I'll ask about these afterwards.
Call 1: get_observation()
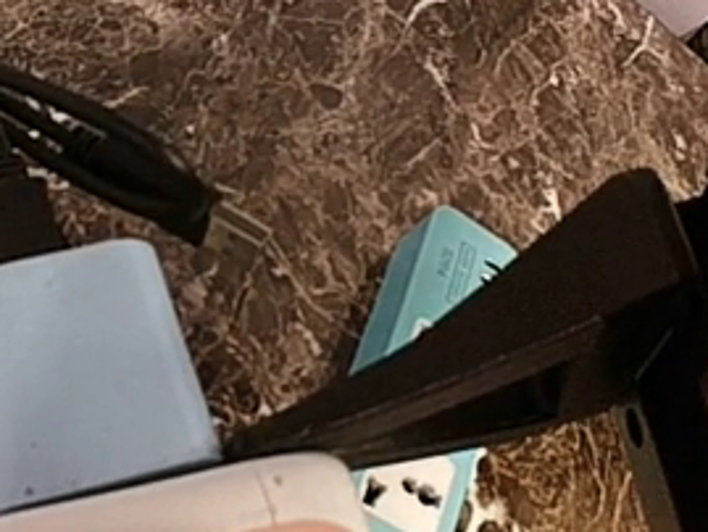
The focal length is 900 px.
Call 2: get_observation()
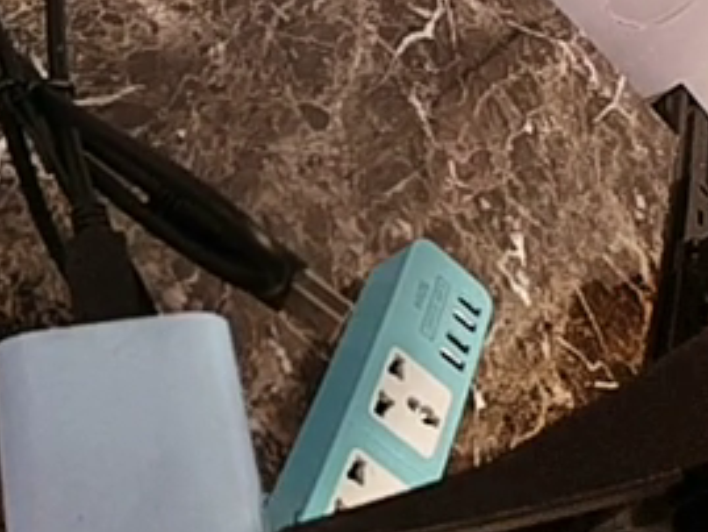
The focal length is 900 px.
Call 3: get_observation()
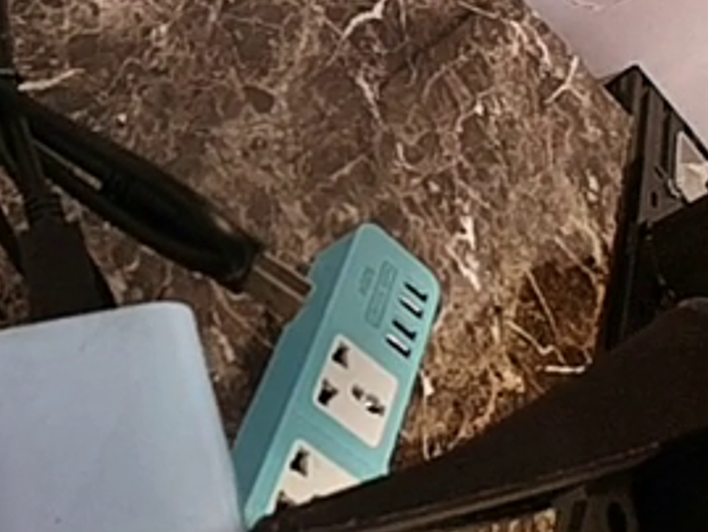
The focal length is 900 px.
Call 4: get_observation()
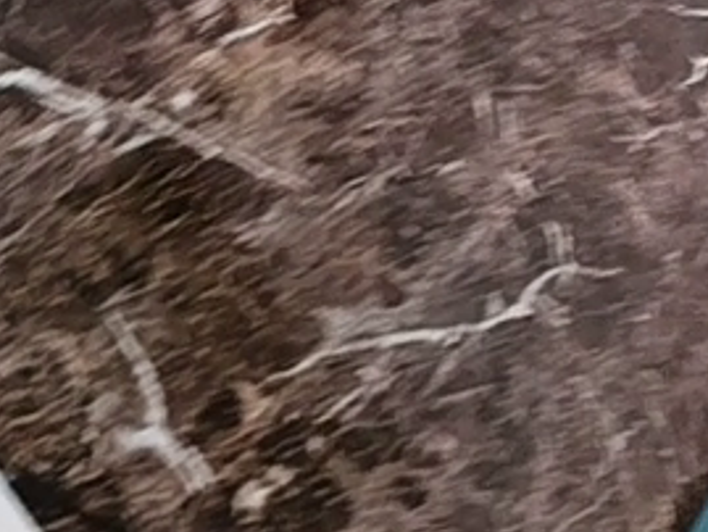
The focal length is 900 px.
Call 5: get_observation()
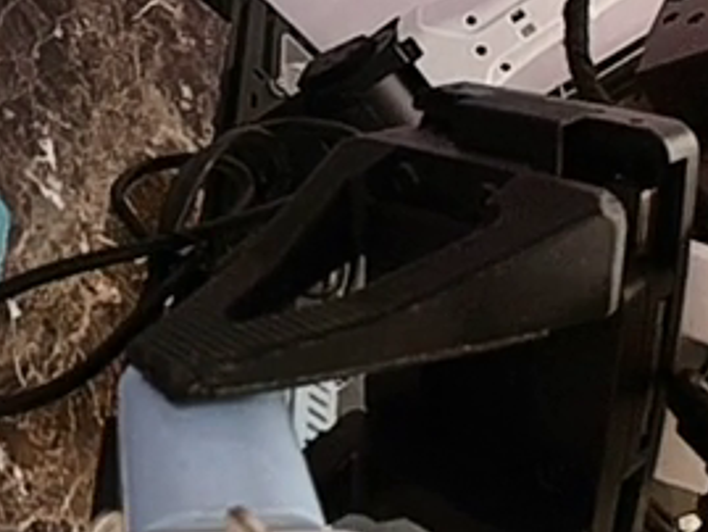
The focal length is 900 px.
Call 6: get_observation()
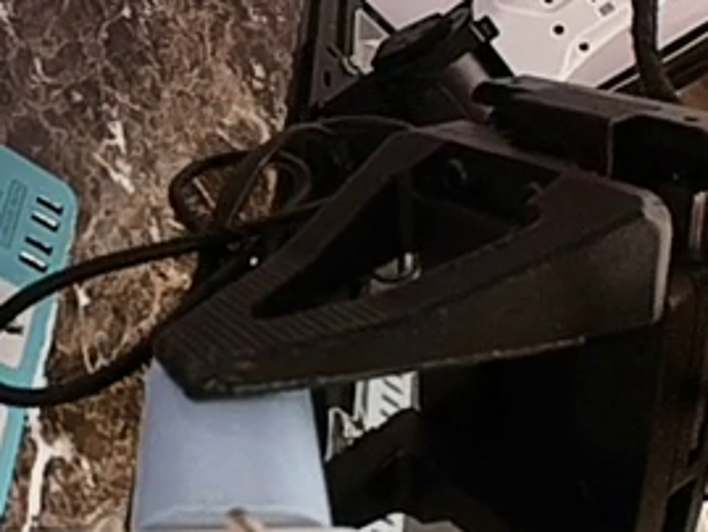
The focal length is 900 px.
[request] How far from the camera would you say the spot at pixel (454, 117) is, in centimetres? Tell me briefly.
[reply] About 52.0 centimeters.
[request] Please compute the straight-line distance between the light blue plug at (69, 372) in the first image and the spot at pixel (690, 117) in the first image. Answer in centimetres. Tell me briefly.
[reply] About 55.5 centimeters apart.
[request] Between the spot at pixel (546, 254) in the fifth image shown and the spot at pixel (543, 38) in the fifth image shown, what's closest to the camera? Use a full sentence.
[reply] It looks like the spot at pixel (546, 254) in the fifth image shown is nearer.
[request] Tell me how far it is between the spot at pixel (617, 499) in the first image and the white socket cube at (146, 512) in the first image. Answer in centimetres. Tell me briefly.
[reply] Roughly 32.6 centimeters in a straight line.
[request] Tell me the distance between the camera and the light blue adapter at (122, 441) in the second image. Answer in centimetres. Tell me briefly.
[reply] 13.5 centimeters or so.
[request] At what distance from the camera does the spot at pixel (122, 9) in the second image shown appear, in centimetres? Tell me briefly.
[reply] 38.4 centimeters from the camera.
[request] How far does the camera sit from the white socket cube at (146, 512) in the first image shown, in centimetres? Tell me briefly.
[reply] The depth is 12.2 centimeters.
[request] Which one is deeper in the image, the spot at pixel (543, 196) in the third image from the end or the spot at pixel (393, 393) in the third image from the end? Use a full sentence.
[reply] The spot at pixel (543, 196) in the third image from the end is farther.
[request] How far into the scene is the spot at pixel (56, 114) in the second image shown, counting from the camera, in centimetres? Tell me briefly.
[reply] About 17.2 centimeters from the camera.
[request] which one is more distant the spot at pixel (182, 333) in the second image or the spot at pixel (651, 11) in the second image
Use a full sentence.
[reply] I think the spot at pixel (651, 11) in the second image.
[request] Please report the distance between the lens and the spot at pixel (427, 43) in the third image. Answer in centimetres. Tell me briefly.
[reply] That's 53.4 centimeters.
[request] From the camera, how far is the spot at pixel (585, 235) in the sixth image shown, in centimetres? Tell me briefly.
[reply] Around 13.9 centimeters.
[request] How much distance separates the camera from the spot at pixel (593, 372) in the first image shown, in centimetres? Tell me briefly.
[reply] 15.5 centimeters from the camera.
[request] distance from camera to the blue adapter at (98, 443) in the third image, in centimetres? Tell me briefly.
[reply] About 13.1 centimeters.
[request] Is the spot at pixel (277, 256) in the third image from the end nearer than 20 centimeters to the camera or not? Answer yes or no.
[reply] No
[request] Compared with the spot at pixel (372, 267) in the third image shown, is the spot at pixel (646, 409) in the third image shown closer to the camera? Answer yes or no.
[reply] Yes
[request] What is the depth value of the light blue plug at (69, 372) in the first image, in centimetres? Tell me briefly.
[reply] It's roughly 13.6 centimeters from the lens.
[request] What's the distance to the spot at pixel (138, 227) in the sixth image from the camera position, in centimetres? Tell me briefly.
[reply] 44.1 centimeters.
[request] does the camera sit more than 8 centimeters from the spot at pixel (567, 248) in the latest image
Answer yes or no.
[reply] Yes
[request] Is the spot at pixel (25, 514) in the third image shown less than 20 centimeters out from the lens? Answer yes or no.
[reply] Yes
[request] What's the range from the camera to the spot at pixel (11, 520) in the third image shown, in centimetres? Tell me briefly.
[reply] 12.3 centimeters.
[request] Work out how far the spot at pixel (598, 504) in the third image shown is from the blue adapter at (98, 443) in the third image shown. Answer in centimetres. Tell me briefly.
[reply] 10.4 centimeters
